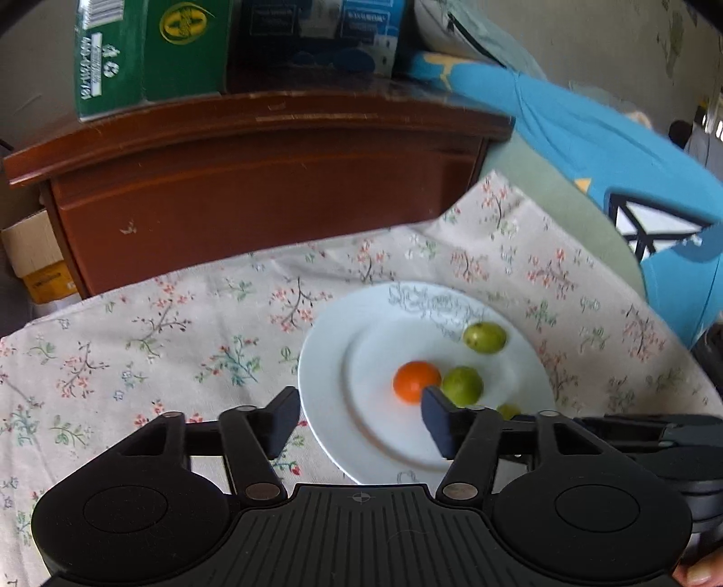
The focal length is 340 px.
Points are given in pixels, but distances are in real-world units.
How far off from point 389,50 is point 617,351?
475mm

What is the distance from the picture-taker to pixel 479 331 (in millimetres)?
265

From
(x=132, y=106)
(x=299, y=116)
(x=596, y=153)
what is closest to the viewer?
(x=132, y=106)

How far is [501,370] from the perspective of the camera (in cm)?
26.7

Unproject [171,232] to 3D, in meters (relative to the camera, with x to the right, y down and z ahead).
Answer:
(-0.164, -0.068, 0.249)

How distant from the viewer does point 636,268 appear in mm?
236

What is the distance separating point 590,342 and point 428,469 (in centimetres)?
22.5

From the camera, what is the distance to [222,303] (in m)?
0.271

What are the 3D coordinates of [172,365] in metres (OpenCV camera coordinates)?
(-0.144, 0.040, 0.226)

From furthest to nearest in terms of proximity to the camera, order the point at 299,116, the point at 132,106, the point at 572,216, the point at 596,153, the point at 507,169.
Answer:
the point at 507,169 → the point at 572,216 → the point at 596,153 → the point at 299,116 → the point at 132,106

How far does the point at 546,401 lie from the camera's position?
9.46 inches

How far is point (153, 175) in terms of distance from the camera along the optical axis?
0.206 metres

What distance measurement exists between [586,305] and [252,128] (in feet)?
1.123

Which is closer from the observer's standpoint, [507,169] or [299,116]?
[299,116]

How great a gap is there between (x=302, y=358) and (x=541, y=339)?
23.4 centimetres

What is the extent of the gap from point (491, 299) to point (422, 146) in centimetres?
17.1

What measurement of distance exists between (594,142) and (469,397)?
271 mm

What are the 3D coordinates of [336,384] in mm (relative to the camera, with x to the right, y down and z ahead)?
(-19, 50, 232)

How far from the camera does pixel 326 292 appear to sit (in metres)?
0.294

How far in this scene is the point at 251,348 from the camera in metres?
0.251

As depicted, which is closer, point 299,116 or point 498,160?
point 299,116

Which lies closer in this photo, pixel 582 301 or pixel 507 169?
pixel 582 301

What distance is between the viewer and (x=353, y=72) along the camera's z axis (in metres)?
0.392
